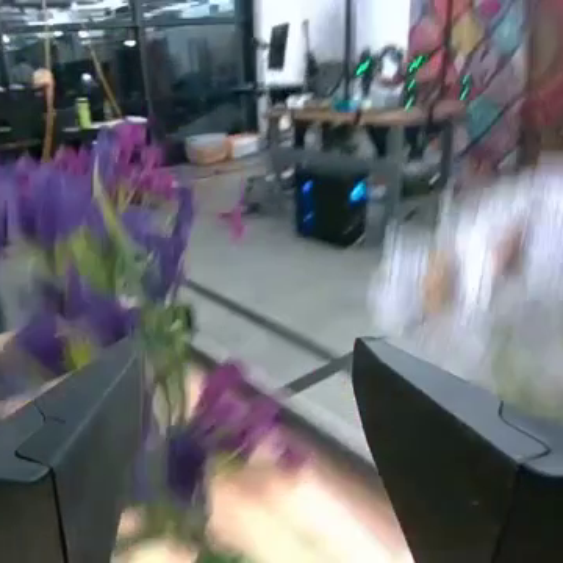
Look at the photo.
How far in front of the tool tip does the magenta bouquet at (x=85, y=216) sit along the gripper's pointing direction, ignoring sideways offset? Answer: 7.5 in
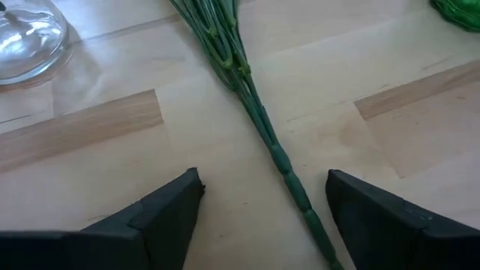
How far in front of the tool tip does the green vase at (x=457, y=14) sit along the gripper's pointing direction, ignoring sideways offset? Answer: 2.4 in
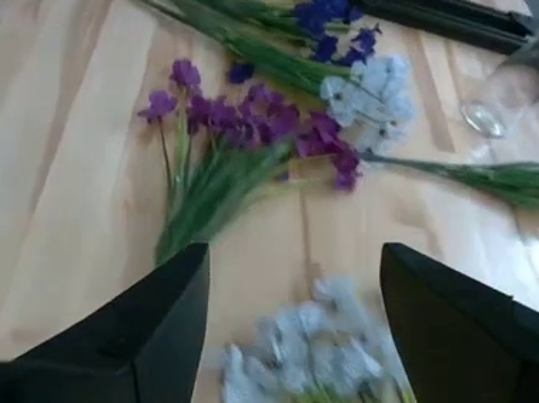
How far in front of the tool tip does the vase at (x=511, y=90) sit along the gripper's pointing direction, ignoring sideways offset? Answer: 14.5 in
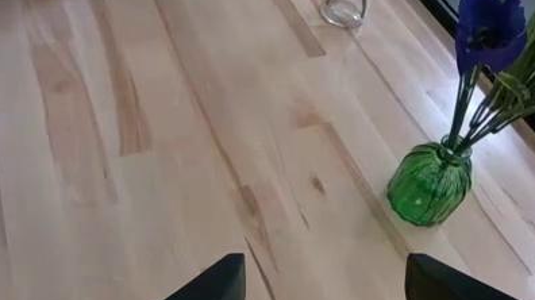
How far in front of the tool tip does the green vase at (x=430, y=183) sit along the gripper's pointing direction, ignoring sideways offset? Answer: 10.2 in
